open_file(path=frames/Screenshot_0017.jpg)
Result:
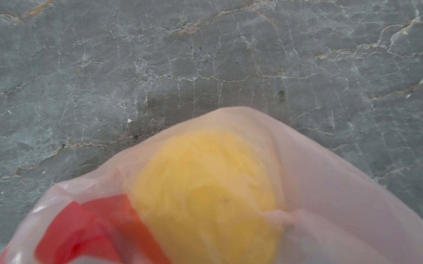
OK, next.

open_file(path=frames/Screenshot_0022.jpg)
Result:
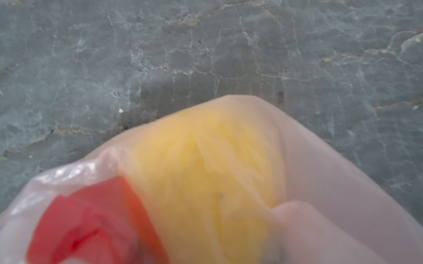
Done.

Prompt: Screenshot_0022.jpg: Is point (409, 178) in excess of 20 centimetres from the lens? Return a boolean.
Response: False

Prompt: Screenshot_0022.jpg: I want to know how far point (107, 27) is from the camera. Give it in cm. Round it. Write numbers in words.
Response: Fourteen centimetres.

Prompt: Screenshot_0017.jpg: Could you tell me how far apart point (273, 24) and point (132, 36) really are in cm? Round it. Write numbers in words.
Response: Eleven centimetres.

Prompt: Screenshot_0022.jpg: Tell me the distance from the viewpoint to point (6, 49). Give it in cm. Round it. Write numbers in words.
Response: Thirteen centimetres.

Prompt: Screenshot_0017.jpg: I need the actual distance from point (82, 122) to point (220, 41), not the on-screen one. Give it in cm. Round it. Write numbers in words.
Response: Twelve centimetres.

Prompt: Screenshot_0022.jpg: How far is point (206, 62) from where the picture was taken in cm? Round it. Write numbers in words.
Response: Thirteen centimetres.

